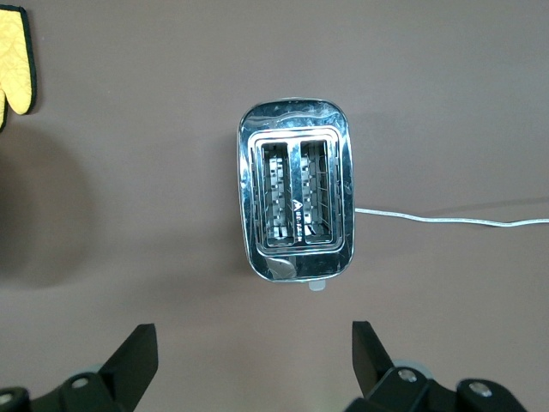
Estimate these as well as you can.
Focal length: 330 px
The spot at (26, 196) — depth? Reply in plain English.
From where the picture was taken, the spot at (26, 196) is about 61.3 cm away.
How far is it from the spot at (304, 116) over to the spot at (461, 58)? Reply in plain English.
The straight-line distance between the spot at (304, 116) and the spot at (461, 58) is 38.1 cm.
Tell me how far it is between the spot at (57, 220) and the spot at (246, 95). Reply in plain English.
The distance from the spot at (57, 220) to the spot at (246, 95) is 42.3 cm.
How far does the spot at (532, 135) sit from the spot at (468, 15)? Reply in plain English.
Straight-line distance, the spot at (468, 15) to the spot at (532, 135): 25.2 cm.
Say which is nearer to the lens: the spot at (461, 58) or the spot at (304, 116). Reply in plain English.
Between the spot at (461, 58) and the spot at (304, 116), the one more in the foreground is the spot at (304, 116).
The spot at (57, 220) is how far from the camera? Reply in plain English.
Along the camera's viewing axis, the spot at (57, 220) is 61.8 cm out.
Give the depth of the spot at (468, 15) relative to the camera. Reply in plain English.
The spot at (468, 15) is at a depth of 59.8 cm.
